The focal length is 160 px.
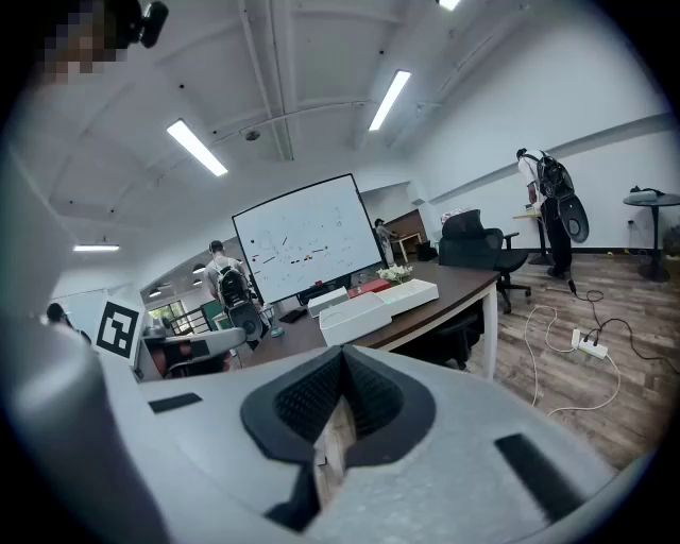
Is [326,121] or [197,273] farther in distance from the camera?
[197,273]

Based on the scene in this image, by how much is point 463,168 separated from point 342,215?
2.810m

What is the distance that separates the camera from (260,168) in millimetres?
3163

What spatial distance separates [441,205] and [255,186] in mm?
4345

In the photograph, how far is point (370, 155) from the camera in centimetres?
351.1

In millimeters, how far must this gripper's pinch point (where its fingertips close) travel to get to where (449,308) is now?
593

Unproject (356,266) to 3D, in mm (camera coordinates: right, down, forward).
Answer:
(141, -6, 1467)

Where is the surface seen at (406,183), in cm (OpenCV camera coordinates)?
(172.4, -220.9, 379.6)

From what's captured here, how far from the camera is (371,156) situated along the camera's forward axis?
3.517 meters

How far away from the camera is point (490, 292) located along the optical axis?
22.28 inches

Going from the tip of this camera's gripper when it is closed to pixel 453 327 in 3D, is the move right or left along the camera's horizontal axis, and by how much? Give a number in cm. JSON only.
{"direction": "right", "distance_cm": 46.1}

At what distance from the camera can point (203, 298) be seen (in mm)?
4082

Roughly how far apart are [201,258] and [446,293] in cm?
502.1

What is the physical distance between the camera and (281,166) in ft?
10.614

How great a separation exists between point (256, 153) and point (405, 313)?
4.213 meters

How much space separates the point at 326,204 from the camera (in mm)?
1404

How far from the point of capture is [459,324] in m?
0.553

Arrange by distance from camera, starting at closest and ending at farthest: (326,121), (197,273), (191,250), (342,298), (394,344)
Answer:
(394,344) → (342,298) → (326,121) → (191,250) → (197,273)

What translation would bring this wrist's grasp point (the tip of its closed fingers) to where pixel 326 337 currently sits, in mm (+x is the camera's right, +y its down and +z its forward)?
(-45, 200, 440)

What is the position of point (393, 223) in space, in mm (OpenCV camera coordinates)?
(1802, -1482, 5263)

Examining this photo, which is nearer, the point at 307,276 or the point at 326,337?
the point at 326,337

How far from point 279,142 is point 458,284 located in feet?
11.956

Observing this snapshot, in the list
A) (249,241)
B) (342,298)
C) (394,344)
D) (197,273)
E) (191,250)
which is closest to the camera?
(394,344)

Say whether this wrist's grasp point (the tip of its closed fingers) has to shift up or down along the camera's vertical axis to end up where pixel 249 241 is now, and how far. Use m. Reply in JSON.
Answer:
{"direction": "up", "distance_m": 0.284}

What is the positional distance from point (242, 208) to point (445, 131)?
4553 millimetres

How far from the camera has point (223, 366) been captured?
152 mm

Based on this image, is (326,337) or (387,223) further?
(387,223)
